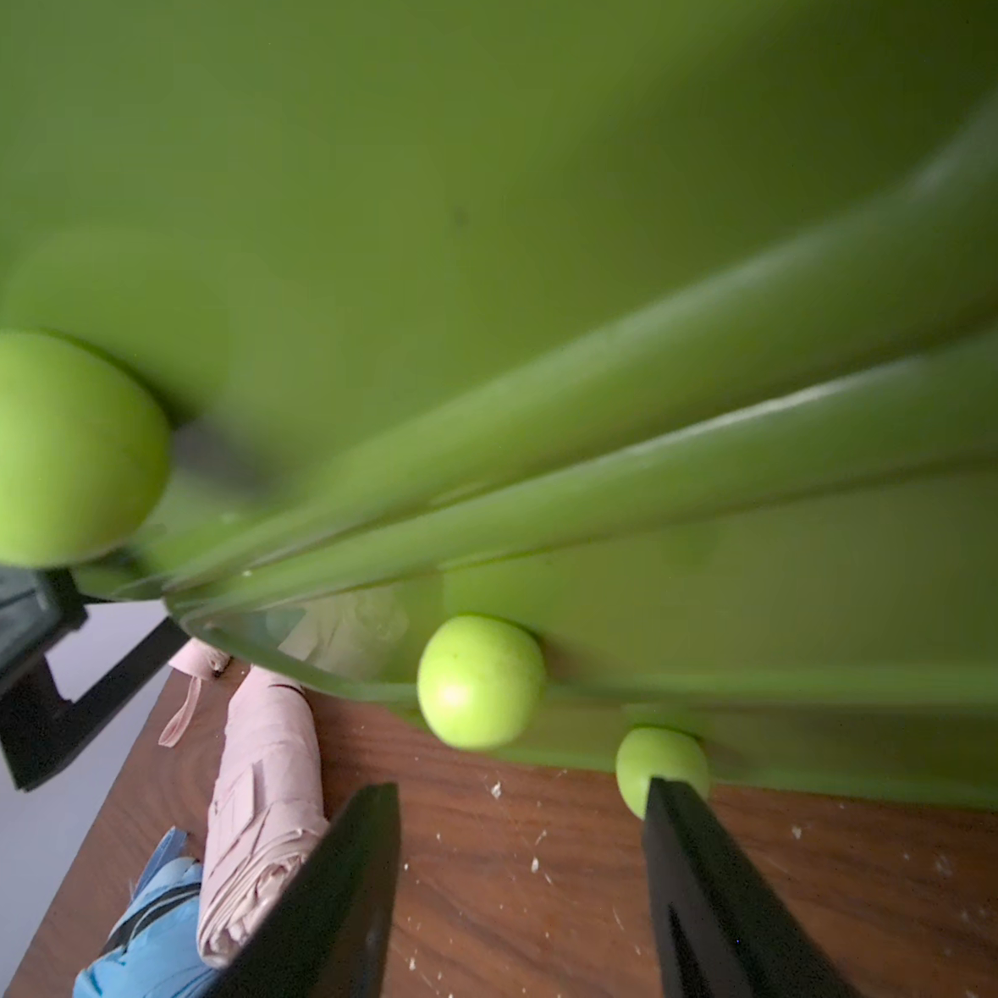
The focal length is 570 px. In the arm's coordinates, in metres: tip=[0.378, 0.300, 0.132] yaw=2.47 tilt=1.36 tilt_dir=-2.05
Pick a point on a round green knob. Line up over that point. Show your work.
Round green knob: pixel (28, 435)
Spot straight below the gripper: (494, 815)
Error right in the image ≈ 0.010 m (as if seen from straight overhead; perspective puts the point's pixel left of the landing spot)
Error up in the image ≈ 0.008 m
Image right, in the arm's axes = (cos(yaw), sin(yaw)) = (cos(2.47), sin(2.47)) = (-0.783, 0.622)
Image up, in the arm's axes = (-sin(yaw), cos(yaw)) = (-0.622, -0.783)
Move = error right × image right + error up × image up = 0.010 × (-0.783, 0.622) + 0.008 × (-0.622, -0.783) = (-0.013, 0.000) m
New position = tip + move = (0.378, 0.300) + (-0.013, 0.000) = (0.365, 0.300) m
Distance to move = √((-0.013)² + 0.000²) = 0.013 m
Already lined up (within 0.02 m)? 0.013 < 0.02, so yes
